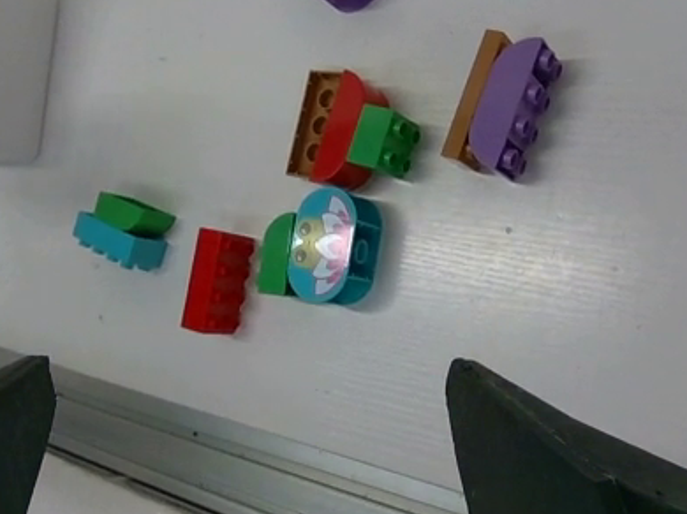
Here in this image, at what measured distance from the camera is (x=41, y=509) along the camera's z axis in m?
0.51

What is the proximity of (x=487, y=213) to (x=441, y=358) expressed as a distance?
0.08 meters

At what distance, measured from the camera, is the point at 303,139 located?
0.41 meters

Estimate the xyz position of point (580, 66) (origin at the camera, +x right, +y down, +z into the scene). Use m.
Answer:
(0.113, -0.091, 0.347)

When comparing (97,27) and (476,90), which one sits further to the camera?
(97,27)

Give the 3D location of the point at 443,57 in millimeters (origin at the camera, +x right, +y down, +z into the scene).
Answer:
(53, -108, 384)

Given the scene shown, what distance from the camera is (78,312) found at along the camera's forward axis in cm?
51.6

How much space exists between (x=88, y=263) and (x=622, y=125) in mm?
375

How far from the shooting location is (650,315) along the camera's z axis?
32.0cm

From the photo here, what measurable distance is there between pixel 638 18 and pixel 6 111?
1.450ft

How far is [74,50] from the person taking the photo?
546 mm

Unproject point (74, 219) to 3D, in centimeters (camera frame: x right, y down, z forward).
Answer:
(-21.1, -3.0, 52.7)

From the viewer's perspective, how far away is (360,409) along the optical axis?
1.273ft

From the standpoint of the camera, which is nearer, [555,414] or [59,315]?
[555,414]

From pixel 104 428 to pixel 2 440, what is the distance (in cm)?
41.4

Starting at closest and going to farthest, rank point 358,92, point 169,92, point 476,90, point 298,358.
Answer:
point 476,90, point 358,92, point 298,358, point 169,92

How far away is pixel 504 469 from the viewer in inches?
4.43

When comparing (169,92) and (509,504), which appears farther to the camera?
(169,92)

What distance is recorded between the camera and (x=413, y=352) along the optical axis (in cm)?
37.5

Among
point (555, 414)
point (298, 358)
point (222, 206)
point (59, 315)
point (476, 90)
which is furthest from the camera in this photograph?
point (59, 315)

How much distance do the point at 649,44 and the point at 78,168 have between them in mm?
401

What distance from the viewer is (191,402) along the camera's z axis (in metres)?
0.45

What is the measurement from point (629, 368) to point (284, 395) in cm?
19.1
